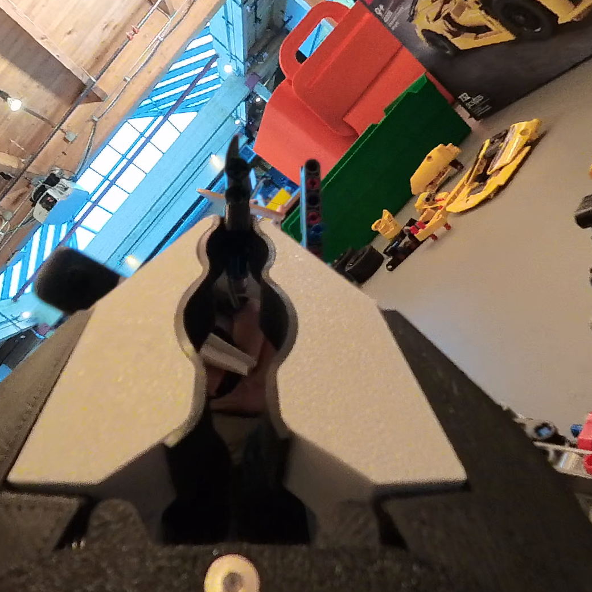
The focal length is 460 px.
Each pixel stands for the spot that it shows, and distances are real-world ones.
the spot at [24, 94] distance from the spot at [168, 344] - 514.9 cm
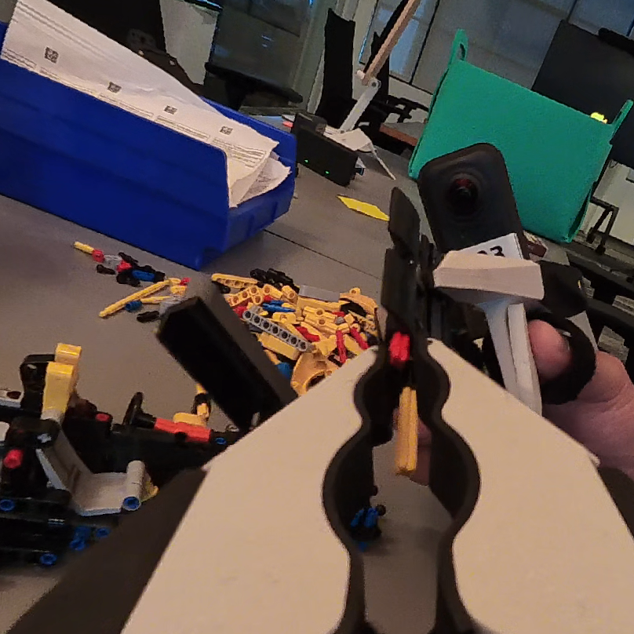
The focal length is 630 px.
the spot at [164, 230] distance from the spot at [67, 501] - 33.8 cm
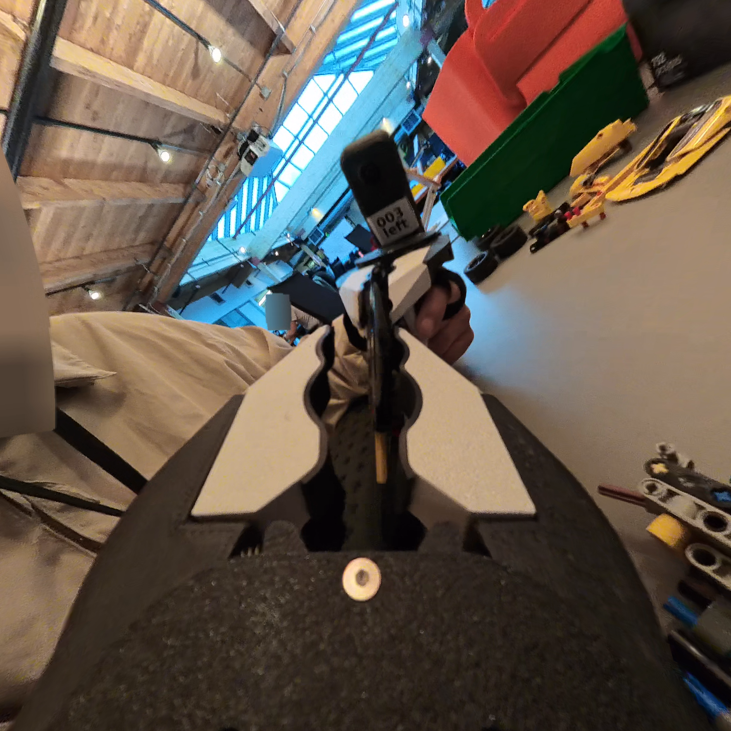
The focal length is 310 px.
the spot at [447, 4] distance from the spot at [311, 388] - 732.1 cm
